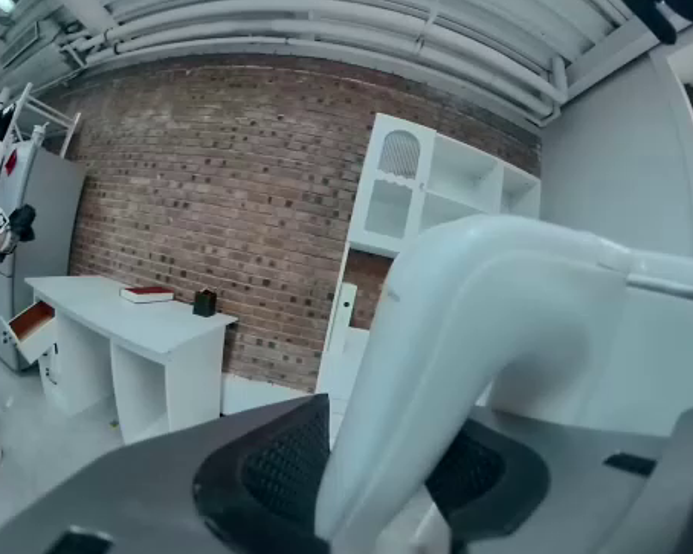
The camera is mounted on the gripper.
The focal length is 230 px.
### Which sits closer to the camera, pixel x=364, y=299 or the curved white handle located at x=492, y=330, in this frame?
The nearer to the camera, of pixel x=364, y=299 and the curved white handle located at x=492, y=330, is the curved white handle located at x=492, y=330.

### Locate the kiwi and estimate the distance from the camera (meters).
There isn't a kiwi in this view.

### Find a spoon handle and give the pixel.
I can't spot any spoon handle.

